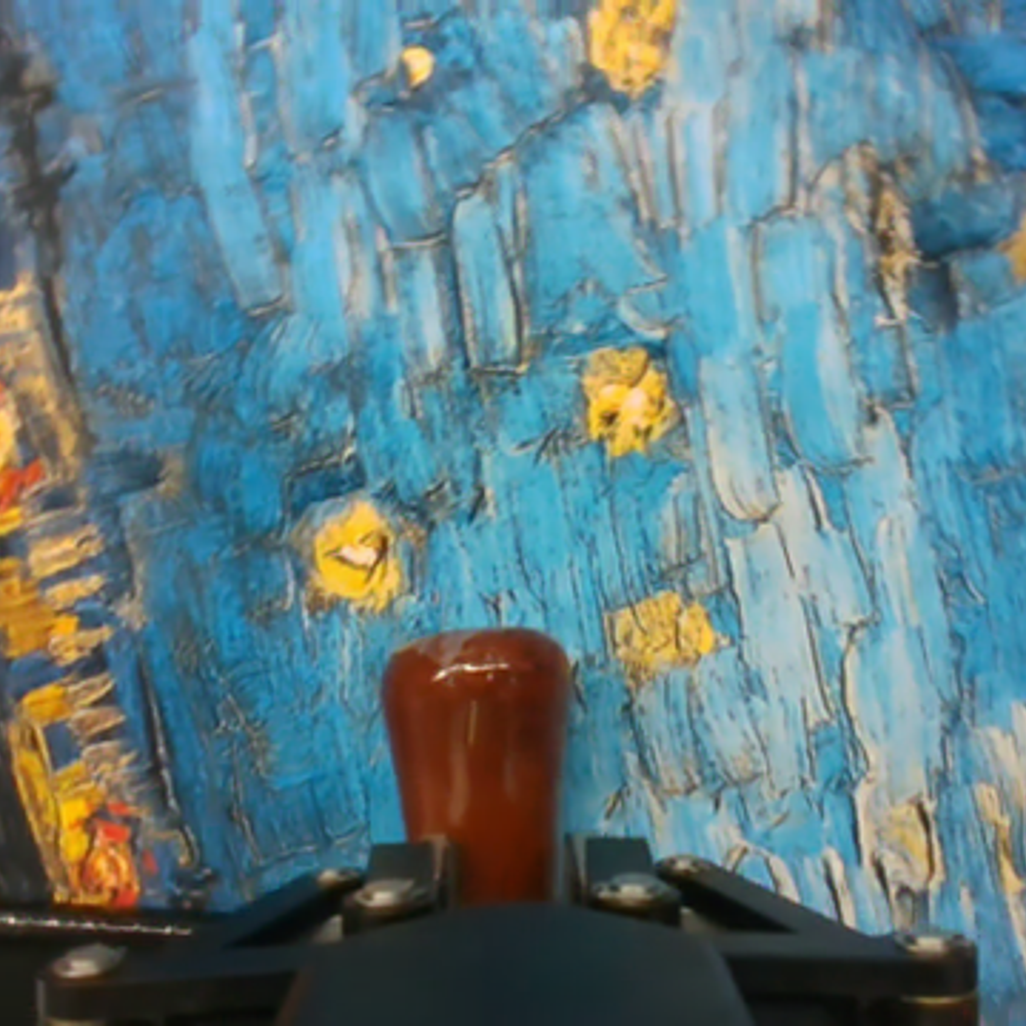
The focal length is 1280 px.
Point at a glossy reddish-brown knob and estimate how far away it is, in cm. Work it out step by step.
Pixel: (471, 748)
Endpoints: (396, 772), (564, 761)
Size in the image = √((564 − 396)² + (772 − 761)²) = 168 px
Real size ≈ 3.2 cm
Depth = focal length × real size / size in the image = 1280 × 3.2 / 168 = 24.4 cm
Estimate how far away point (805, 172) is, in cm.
28.7
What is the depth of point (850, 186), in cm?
28.6
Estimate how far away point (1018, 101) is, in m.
0.28
